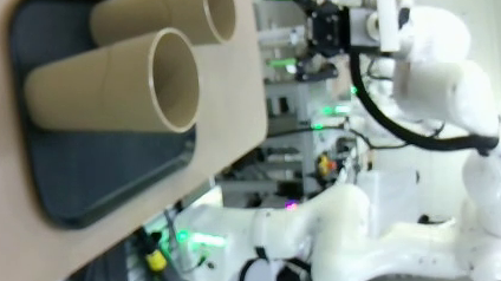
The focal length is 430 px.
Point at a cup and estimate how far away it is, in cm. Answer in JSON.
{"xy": [131, 85], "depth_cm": 32.4}
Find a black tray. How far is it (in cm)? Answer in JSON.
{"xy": [86, 171], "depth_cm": 48.4}
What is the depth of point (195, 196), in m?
1.03
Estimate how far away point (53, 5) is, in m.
0.44
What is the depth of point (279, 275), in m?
2.56
